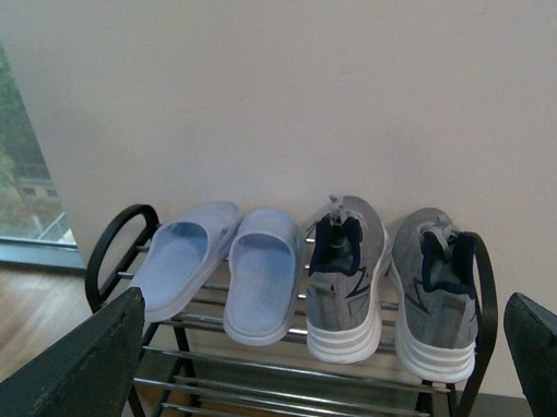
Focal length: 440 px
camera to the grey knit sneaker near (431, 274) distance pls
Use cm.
I'd estimate 44.8 cm.
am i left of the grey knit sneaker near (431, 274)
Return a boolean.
True
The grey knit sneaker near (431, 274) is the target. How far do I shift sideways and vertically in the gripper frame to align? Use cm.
Go 13.8 cm to the right and 21.6 cm down.
